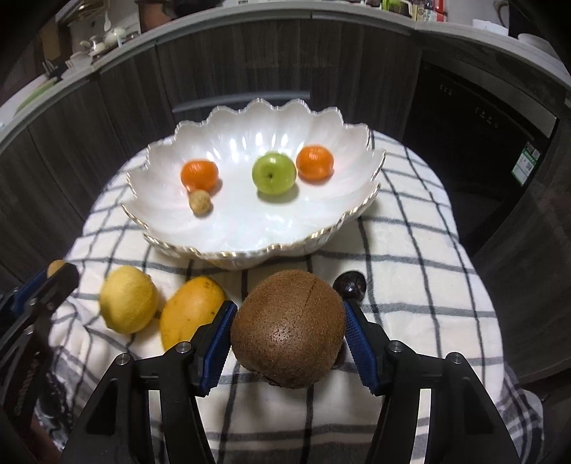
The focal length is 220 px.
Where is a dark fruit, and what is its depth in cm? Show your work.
Location: (349, 284)
Opposite edges: (333, 283), (366, 287)
Size in the image = sqrt((366 - 333)**2 + (287 - 283)**2) = 33 px
Physical size ~ 2.7 cm
Distance = focal length * physical size / size in the image = 220 * 2.7 / 33 = 18.0 cm
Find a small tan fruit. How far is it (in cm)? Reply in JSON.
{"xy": [199, 198], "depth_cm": 22.2}
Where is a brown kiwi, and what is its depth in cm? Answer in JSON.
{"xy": [288, 327], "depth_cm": 8.7}
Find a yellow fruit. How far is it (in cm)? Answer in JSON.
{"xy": [195, 305], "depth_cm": 14.7}
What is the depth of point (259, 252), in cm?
14.1
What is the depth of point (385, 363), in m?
0.065
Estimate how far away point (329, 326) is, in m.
0.092
